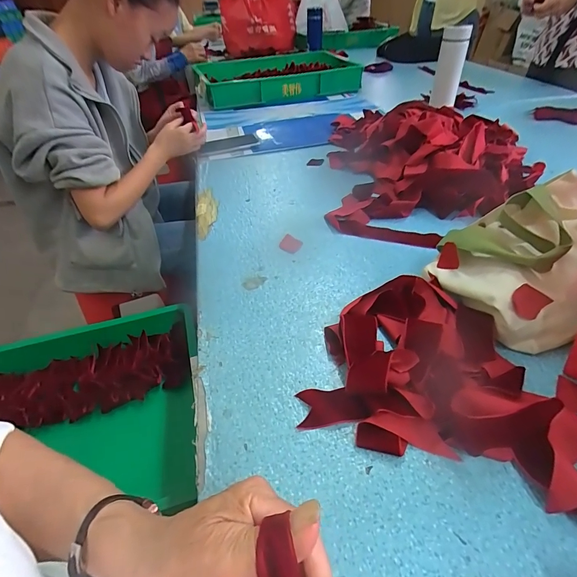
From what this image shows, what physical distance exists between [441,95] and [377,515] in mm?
997

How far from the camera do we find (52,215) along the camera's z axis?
754mm

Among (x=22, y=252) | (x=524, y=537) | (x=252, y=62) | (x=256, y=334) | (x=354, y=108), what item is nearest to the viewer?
(x=524, y=537)

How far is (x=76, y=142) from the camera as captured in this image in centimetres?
64.0

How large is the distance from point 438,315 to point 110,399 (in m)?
0.55

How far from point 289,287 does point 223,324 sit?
4.32 inches

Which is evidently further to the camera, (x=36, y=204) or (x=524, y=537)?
(x=36, y=204)

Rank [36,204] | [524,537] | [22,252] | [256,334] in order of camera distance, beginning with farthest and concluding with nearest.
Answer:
[22,252]
[36,204]
[256,334]
[524,537]

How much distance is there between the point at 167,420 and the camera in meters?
0.65

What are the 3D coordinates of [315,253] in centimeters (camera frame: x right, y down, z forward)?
(4.2, -5.4, 54.9)

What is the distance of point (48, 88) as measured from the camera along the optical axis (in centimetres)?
58.4

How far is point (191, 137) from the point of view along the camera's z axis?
0.80 m

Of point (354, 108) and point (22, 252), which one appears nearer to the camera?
point (354, 108)

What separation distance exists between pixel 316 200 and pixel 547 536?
0.57 metres

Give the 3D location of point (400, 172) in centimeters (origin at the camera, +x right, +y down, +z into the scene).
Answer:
(21.6, -22.2, 67.3)

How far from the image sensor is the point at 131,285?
0.85 metres

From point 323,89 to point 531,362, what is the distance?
111.8 centimetres

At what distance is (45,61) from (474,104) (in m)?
1.08

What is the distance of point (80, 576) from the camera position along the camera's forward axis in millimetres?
210

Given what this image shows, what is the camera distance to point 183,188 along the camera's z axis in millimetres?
959

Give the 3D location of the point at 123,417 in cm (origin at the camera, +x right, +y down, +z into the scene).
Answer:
(-29.6, 23.1, 62.8)

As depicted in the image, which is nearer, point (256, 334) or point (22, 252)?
point (256, 334)

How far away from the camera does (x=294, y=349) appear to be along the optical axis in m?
0.41
